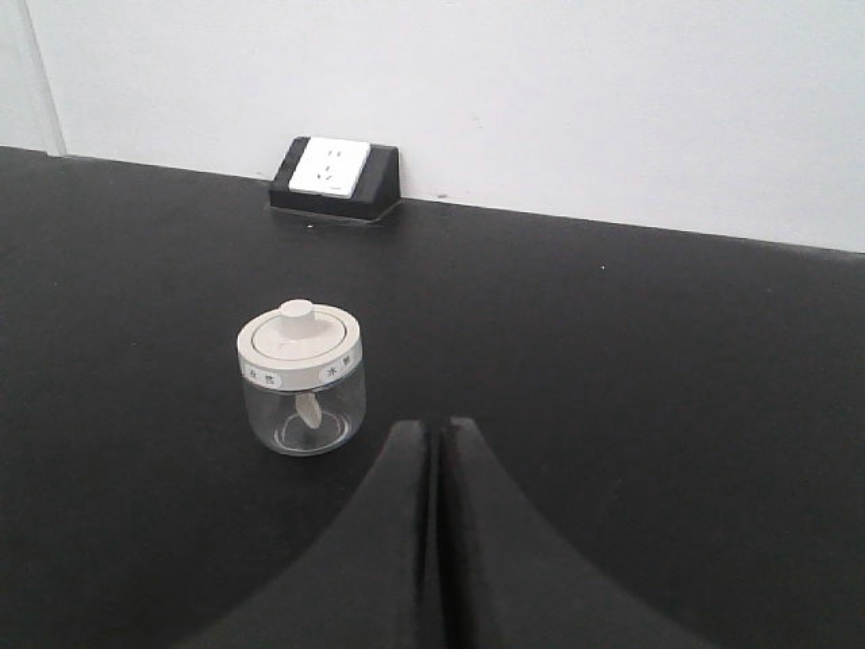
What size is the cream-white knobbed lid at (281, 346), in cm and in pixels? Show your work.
True size ≈ 7.7 cm
Endpoints: (238, 351), (360, 338)
Apparent size = sqrt((360 - 238)^2 + (351 - 338)^2) = 123 px
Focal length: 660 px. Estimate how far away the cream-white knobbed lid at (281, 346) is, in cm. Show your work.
Depth = focal length * true size / apparent size = 660 * 7.7 / 123 = 41.3 cm
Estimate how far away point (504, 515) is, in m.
0.086
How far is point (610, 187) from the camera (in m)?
0.787
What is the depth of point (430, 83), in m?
0.803
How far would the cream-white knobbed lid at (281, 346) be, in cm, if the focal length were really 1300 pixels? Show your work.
Depth = focal length * true size / apparent size = 1300 * 7.7 / 123 = 81.4 cm
